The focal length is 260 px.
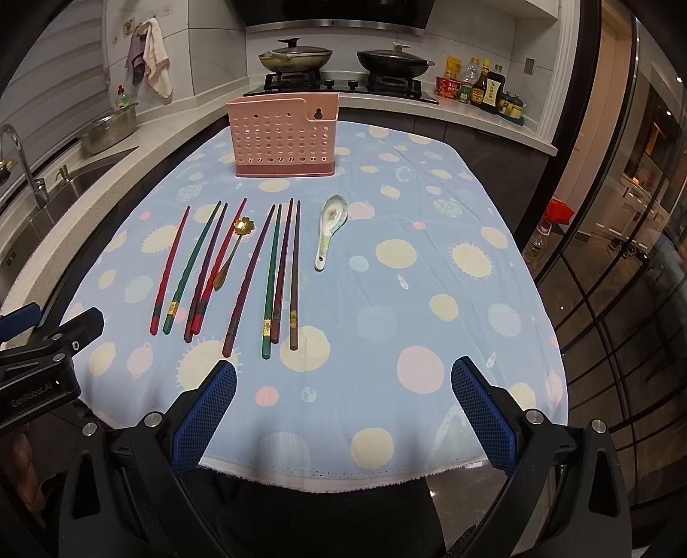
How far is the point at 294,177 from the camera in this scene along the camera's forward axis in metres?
0.44

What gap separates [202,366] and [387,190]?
0.37 meters

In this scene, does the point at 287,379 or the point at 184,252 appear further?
the point at 184,252

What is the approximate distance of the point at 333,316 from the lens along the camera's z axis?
26.0 cm

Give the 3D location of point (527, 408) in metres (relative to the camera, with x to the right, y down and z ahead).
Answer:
(0.182, 0.120, 0.200)

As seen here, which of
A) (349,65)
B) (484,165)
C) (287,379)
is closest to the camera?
(287,379)

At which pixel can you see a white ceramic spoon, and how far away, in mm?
(329, 230), 340 mm

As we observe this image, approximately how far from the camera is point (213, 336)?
9.26 inches

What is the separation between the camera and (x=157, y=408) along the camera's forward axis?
0.18 m

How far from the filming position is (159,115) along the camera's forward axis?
694 mm

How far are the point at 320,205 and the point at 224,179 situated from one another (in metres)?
0.21

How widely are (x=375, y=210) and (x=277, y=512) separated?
1.258ft

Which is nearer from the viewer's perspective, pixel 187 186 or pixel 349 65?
pixel 187 186

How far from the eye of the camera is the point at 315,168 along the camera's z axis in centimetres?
43.4

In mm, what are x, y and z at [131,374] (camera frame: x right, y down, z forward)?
(-216, 87, 194)

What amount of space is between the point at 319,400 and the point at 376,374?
5.4cm

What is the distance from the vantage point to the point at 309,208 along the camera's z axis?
37.3cm

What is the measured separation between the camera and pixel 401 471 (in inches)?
6.66
